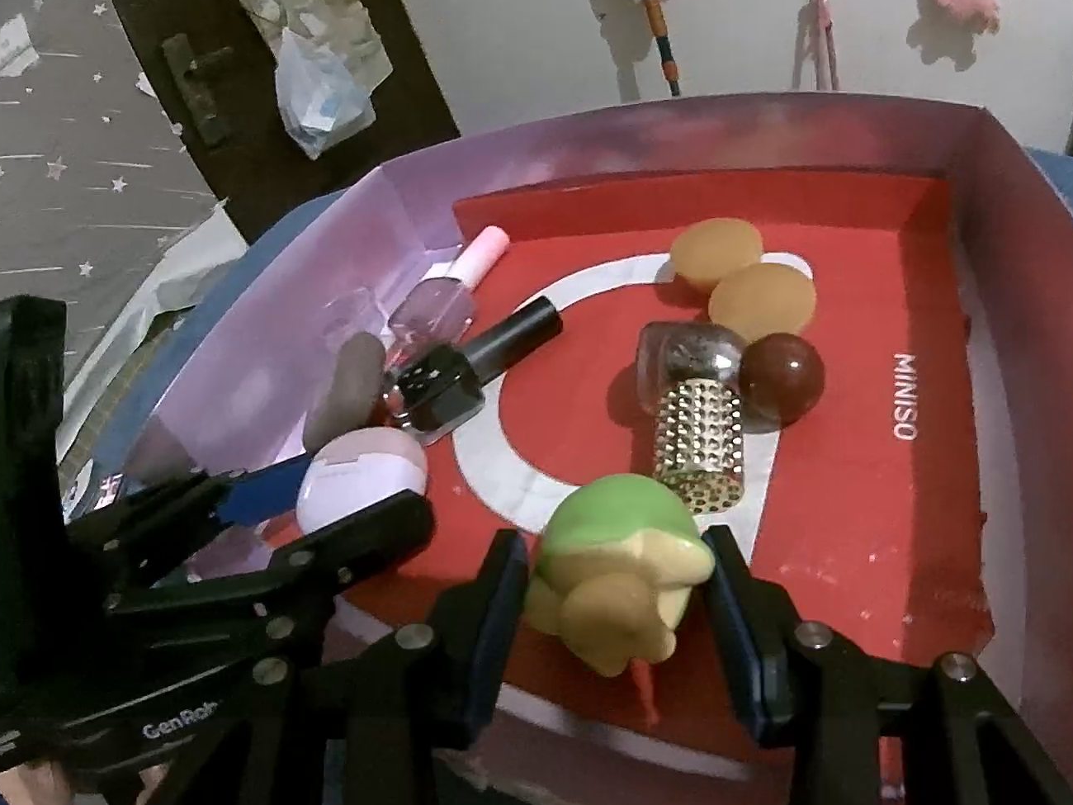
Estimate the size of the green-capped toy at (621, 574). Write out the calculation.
Actual span ≈ 3.4 cm
Edges: (542, 535), (685, 606)
Span in pixels = √((685 − 542)² + (606 − 535)²) = 160 px
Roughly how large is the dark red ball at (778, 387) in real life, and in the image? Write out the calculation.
Actual span ≈ 2.6 cm
Edges: (771, 421), (791, 334)
Span in pixels = √((791 − 771)² + (421 − 334)²) = 89 px
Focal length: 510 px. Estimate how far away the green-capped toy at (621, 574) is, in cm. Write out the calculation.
Depth = focal length × actual span / span in pixels = 510 × 3.4 / 160 = 10.8 cm
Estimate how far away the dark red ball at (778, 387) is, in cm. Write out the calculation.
Depth = focal length × actual span / span in pixels = 510 × 2.6 / 89 = 14.9 cm
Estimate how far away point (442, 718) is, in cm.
6.3
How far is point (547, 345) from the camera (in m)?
0.209
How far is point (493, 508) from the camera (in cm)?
16.4
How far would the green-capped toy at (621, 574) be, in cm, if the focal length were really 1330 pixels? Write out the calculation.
Depth = focal length × actual span / span in pixels = 1330 × 3.4 / 160 = 28.3 cm
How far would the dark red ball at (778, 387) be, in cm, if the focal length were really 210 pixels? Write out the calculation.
Depth = focal length × actual span / span in pixels = 210 × 2.6 / 89 = 6.1 cm
